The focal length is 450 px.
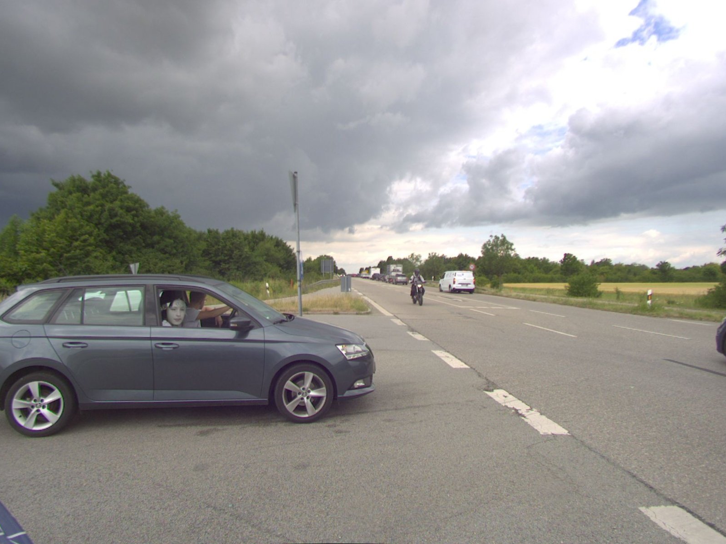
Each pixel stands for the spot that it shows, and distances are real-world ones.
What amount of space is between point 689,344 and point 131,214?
35.3 meters

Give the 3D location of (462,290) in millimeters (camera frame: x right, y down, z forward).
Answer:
(8159, 1506, 38006)

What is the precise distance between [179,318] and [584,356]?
7154 mm

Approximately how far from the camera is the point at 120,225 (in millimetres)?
33114

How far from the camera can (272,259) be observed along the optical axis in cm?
4776

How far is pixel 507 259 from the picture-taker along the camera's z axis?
53.9 meters

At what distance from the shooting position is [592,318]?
17.5 metres

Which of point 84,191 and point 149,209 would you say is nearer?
point 84,191

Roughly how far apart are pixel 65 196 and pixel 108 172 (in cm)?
361

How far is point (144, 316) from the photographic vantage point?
166 inches

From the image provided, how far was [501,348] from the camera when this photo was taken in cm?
927

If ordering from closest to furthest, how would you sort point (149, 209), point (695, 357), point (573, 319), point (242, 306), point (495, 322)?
point (242, 306)
point (695, 357)
point (495, 322)
point (573, 319)
point (149, 209)

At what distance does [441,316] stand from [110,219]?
28.3 meters

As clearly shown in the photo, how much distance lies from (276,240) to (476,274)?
29066 millimetres

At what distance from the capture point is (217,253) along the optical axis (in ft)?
140

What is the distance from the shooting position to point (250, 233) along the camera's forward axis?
5941 centimetres

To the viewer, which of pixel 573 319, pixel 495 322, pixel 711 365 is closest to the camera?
pixel 711 365

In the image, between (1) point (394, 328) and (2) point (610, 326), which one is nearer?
(1) point (394, 328)

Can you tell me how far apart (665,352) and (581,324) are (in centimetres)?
572

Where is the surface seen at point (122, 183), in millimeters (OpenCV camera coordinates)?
(-19587, -7022, 35787)

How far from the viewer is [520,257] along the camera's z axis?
5596cm

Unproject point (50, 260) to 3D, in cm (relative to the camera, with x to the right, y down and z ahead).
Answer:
(-2059, -73, 2874)

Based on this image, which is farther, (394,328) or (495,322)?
(495,322)
